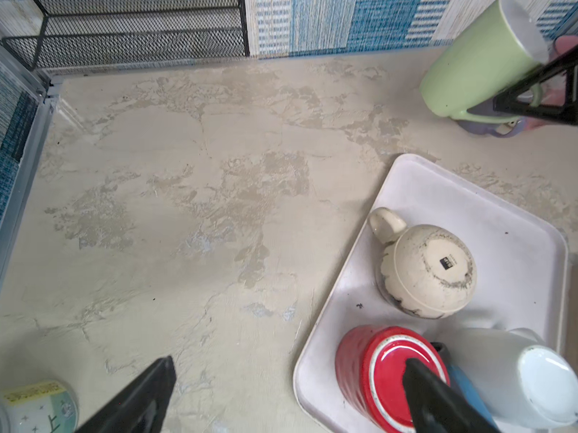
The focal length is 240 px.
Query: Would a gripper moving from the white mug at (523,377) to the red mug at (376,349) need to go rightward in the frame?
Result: no
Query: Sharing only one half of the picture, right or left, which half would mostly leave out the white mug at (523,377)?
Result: left
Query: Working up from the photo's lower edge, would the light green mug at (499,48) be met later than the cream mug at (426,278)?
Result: yes
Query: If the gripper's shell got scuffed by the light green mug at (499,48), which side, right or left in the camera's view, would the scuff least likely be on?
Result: left
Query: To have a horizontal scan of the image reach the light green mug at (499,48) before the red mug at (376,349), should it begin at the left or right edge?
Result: right
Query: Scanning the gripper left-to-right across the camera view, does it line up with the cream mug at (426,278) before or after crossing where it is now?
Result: after
